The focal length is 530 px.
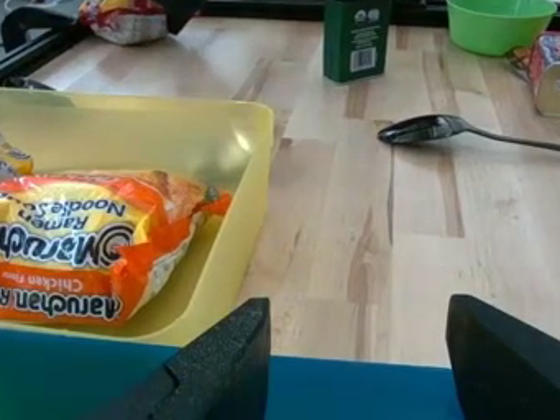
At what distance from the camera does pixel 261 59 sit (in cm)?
58.8

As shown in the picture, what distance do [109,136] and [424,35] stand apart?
457mm

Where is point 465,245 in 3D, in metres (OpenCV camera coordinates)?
(0.111, 0.021, 0.312)

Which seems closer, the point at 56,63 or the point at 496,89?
the point at 496,89

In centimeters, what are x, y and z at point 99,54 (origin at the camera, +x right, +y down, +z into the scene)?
(-20.0, -17.2, 60.8)

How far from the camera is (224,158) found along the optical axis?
34.6 cm

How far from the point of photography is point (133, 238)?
9.66 inches

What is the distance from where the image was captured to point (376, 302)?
275 mm

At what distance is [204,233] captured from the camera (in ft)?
1.043

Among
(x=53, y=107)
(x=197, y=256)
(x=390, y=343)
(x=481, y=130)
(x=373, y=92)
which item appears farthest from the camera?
(x=373, y=92)

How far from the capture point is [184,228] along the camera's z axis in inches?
10.81

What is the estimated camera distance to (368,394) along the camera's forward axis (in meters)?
0.162

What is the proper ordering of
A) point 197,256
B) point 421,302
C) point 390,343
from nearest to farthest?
point 390,343, point 421,302, point 197,256

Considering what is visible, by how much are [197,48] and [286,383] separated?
53.0 cm

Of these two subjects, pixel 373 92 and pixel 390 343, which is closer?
pixel 390 343

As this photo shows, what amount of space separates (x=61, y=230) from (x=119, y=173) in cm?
5.0

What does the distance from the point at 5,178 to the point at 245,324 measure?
28.0 centimetres

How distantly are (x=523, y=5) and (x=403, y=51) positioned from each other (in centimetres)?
15.5

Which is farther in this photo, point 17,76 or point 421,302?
point 17,76

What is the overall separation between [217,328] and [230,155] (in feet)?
0.860

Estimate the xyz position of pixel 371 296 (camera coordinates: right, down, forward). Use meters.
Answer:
(0.049, 0.046, 0.280)

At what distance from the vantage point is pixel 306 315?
0.269m

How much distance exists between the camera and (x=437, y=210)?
343 mm
